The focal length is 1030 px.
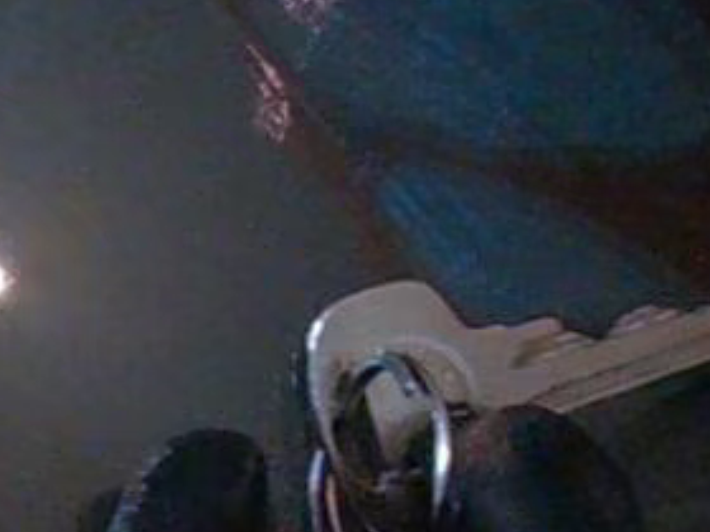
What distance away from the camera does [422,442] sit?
96mm

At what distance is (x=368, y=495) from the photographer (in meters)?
0.09

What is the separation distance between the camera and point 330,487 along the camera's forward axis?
96mm

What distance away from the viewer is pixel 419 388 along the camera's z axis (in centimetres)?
10.2

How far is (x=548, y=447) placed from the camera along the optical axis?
0.09 metres

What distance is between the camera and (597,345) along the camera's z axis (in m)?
0.13

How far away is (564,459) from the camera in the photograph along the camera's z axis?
86 mm

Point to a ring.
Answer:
(445, 469)

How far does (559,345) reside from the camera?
0.12m
